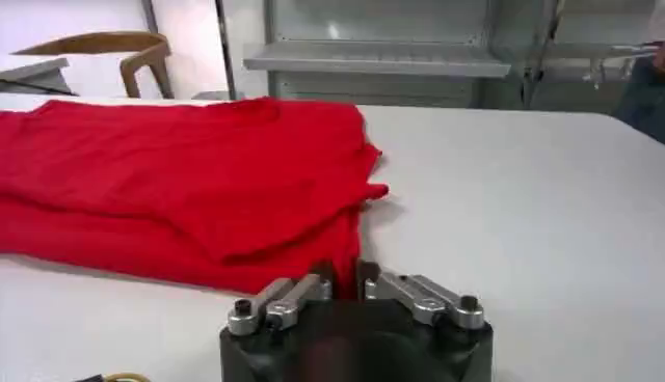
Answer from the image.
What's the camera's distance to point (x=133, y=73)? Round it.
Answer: About 130 cm from the camera.
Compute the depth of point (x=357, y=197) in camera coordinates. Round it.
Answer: I'd estimate 28 cm.
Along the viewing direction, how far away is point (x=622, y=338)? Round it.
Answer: It's about 18 cm away.
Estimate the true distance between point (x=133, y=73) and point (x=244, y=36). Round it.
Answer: It comes to 47 cm.
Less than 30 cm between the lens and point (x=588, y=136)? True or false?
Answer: false
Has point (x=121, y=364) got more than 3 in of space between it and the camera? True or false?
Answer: true
